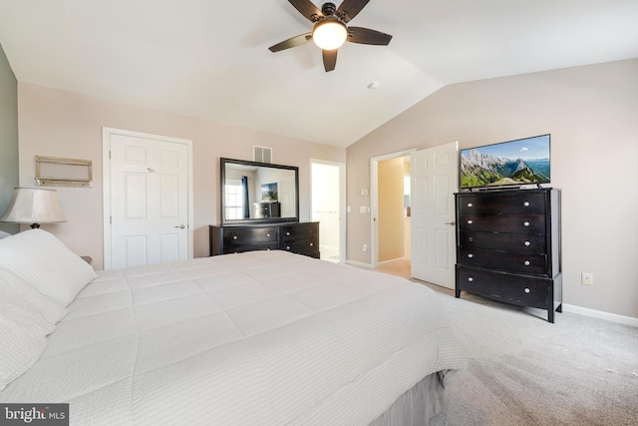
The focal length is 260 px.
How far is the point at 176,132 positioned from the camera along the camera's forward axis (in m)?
3.44

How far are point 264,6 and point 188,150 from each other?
204 centimetres

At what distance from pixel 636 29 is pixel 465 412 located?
3.11 metres

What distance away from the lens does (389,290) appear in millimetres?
1392

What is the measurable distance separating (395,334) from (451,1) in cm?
247

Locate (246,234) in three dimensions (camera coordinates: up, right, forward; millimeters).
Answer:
(-302, -997, 3623)

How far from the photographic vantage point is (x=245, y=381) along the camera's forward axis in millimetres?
737

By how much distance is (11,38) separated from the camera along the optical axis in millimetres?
2186

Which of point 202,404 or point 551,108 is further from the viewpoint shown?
point 551,108

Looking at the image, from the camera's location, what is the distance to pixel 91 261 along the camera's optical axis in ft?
8.58

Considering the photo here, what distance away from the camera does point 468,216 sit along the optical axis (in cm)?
315

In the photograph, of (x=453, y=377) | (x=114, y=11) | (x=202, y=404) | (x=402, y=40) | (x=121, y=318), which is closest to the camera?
(x=202, y=404)

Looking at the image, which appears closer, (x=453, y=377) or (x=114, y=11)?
(x=453, y=377)

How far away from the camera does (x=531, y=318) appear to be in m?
2.65

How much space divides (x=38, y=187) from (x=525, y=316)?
16.8 ft

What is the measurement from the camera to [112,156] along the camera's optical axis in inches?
119

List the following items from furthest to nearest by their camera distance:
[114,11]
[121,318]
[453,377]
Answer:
[114,11] → [453,377] → [121,318]

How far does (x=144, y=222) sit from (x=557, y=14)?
4.46 meters

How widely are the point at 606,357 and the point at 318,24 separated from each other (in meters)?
3.27

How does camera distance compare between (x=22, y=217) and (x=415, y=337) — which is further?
(x=22, y=217)

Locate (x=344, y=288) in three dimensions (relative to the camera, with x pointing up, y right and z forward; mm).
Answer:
(-404, 136, 1400)

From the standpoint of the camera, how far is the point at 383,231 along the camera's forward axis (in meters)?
5.23

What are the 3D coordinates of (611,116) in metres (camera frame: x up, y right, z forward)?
(0.95, 2.86, 2.57)
